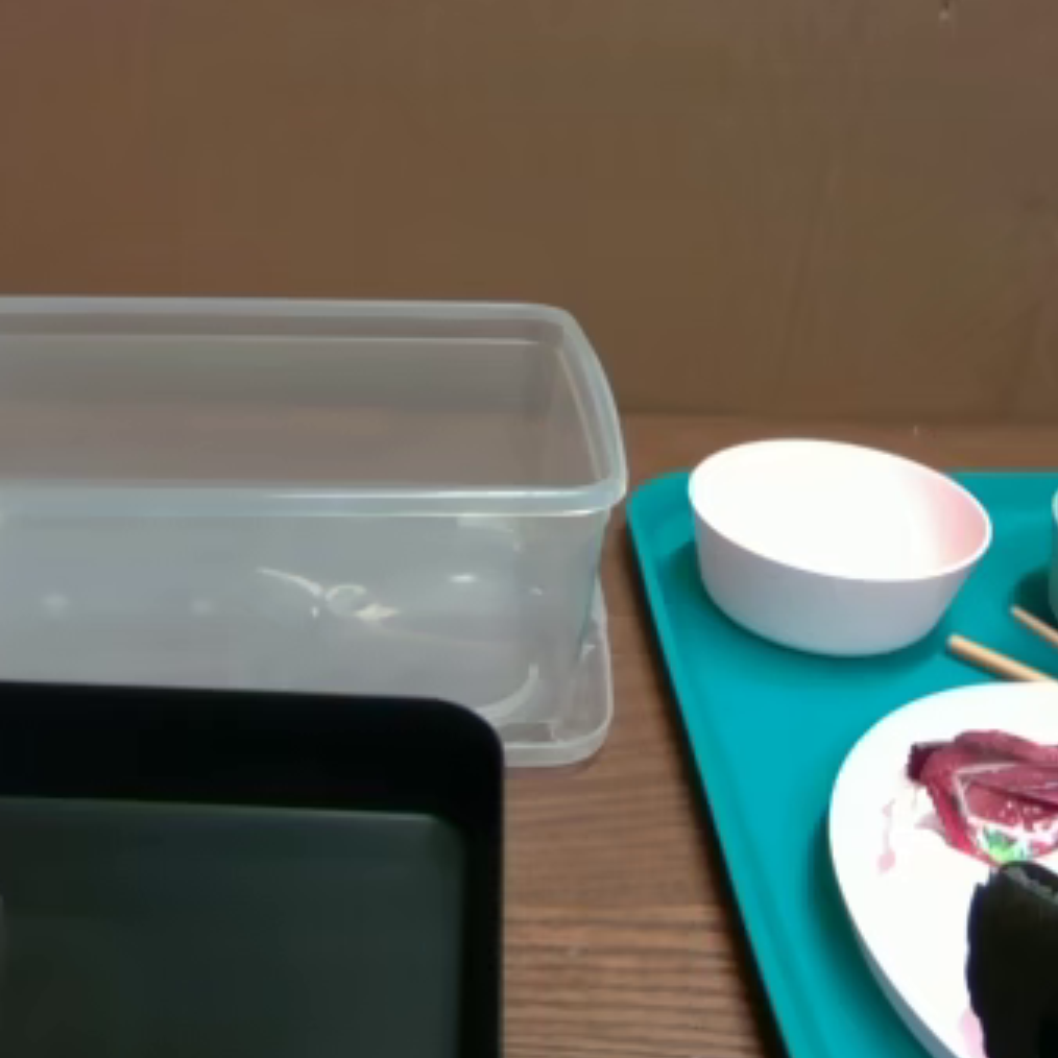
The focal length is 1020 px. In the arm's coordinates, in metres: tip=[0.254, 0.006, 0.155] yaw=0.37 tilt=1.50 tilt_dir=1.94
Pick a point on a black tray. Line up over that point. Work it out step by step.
Black tray: at (233, 840)
Where the gripper would land: below the image
Offset right in the image ≈ -0.073 m
Offset up in the image ≈ 0.161 m
Image right, in the arm's axes = (cos(yaw), sin(yaw)) = (cos(0.37), sin(0.37)) = (0.932, 0.362)
Image up, in the arm's axes = (-sin(yaw), cos(yaw)) = (-0.362, 0.932)
Move = offset right × image right + offset up × image up = -0.073 × (0.932, 0.362) + 0.161 × (-0.362, 0.932) = (-0.126, 0.124) m
New position = tip + move = (0.254, 0.006) + (-0.126, 0.124) = (0.128, 0.130) m
Distance to move = √((-0.126)² + 0.124²) = 0.177 m
Lined up before the move (within 0.02 m)? 0.177 ≥ 0.02, so no
